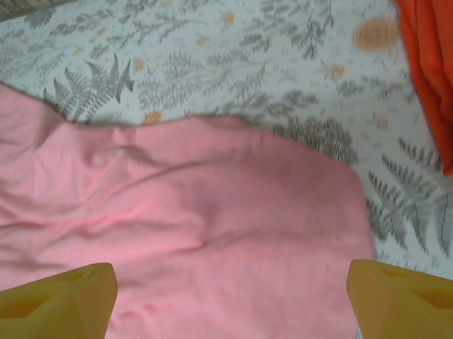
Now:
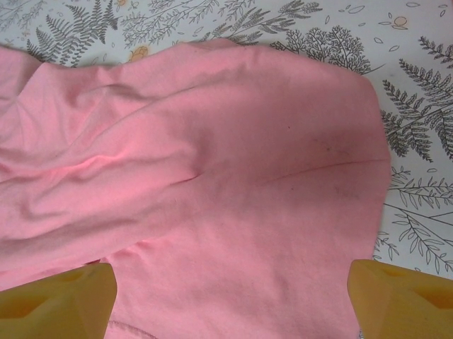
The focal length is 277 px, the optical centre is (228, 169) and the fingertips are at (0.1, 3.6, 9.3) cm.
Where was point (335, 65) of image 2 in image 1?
[329, 154]
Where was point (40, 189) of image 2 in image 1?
[45, 238]
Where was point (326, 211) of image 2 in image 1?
[318, 286]
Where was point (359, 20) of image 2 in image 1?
[349, 117]
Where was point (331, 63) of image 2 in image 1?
[325, 152]
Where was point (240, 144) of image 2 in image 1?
[244, 220]
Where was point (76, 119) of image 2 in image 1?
[90, 177]
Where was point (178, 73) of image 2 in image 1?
[189, 144]
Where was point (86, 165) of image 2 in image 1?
[95, 220]
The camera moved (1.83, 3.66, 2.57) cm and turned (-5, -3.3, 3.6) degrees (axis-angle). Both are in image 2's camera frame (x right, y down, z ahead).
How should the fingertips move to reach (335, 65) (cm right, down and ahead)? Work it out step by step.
Match in image 1: (329, 154)
Lens distortion: small
With the camera's turn undone = (329, 154) rotated by (5, 3.3, -3.6) degrees = (347, 122)
Parallax in y = 122 − 65 = 57 px
Pixels from centre = 122 − 169 = -47 px
Depth = (focal length × move down − pixels from centre × move ahead) / parallax = (277 × 3.66 − (-47) × 2.57) / 57 = (1013.82 − (-120.79)) / 57 = 1134.61 / 57 = 19.9 cm
Right of the camera = (x − centre x) × depth / focal length = (335 − 228) × 19.9 / 277 = 7.7 cm
Down from the camera = (y − centre y) × depth / focal length = (65 − 169) × 19.9 / 277 = -7.5 cm
Offset = (right, down, depth) − fingertips = (7.7, -7.5, 19.9) − (0.1, 3.6, 9.3) = (7.6, -11.1, 10.6) cm
Between the fingers? no
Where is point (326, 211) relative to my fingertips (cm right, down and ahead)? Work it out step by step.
Match in image 1: (318, 286)
Lens distortion: small
With the camera's turn undone = (318, 286) rotated by (5, 3.3, -3.6) degrees = (339, 254)
Parallax in y = 254 − 211 = 43 px
Pixels from centre = 254 − 169 = 85 px
Depth = (focal length × move down − pixels from centre × move ahead) / parallax = (277 × 3.66 − 85 × 2.57) / 43 = (1013.82 − 218.45) / 43 = 795.37 / 43 = 18.5 cm
Right of the camera = (x − centre x) × depth / focal length = (326 − 228) × 18.5 / 277 = 6.5 cm
Down from the camera = (y − centre y) × depth / focal length = (211 − 169) × 18.5 / 277 = 2.8 cm
Offset = (right, down, depth) − fingertips = (6.5, 2.8, 18.5) − (0.1, 3.6, 9.3) = (6.4, -0.8, 9.2) cm
Between the fingers? no
